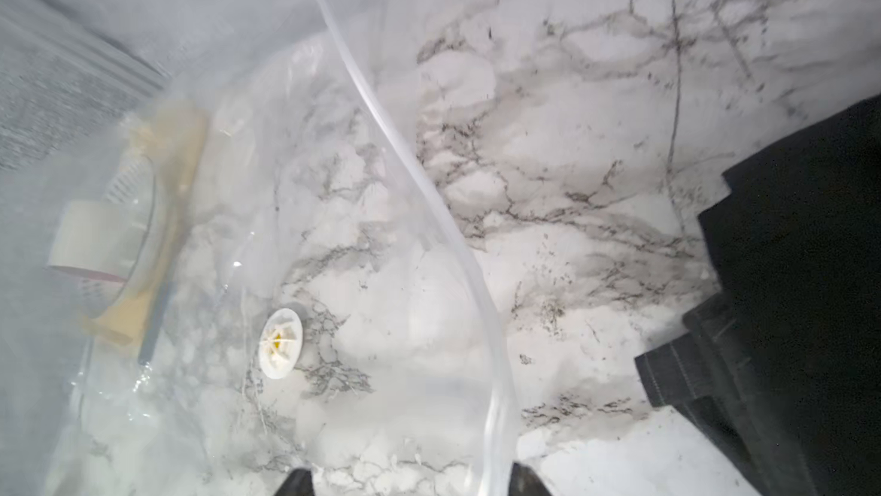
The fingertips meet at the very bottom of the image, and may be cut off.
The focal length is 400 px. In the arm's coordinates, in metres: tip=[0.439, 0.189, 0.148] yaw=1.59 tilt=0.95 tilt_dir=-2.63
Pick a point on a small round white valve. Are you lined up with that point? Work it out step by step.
Small round white valve: pixel (282, 344)
Where the gripper would land, going straight down: (566, 453)
Error right in the picture ≈ -0.231 m
Error up in the picture ≈ 0.071 m
Picture right, in the arm's axes = (cos(yaw), sin(yaw)) = (cos(1.59), sin(1.59)) = (-0.019, 1.000)
Picture up, in the arm's axes = (-sin(yaw), cos(yaw)) = (-1.000, -0.019)
Move = error right × picture right + error up × picture up = -0.231 × (-0.019, 1.000) + 0.071 × (-1.000, -0.019) = (-0.067, -0.232) m
Goal = tip + move = (0.439, 0.189) + (-0.067, -0.232) = (0.372, -0.043) m
Distance to move = √((-0.067)² + (-0.232)²) = 0.241 m
Lined up (within 0.02 m)? 0.241 ≥ 0.02, so no
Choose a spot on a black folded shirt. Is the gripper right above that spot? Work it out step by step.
Black folded shirt: pixel (877, 289)
Where the gripper would land, going straight down: (566, 453)
Error right in the picture ≈ 0.112 m
Error up in the picture ≈ 0.051 m
Picture right, in the arm's axes = (cos(yaw), sin(yaw)) = (cos(1.59), sin(1.59)) = (-0.019, 1.000)
Picture up, in the arm's axes = (-sin(yaw), cos(yaw)) = (-1.000, -0.019)
Move = error right × picture right + error up × picture up = 0.112 × (-0.019, 1.000) + 0.051 × (-1.000, -0.019) = (-0.053, 0.111) m
Goal = tip + move = (0.439, 0.189) + (-0.053, 0.111) = (0.386, 0.300) m
Distance to move = √((-0.053)² + 0.111²) = 0.123 m
Lined up (within 0.02 m)? 0.123 ≥ 0.02, so no
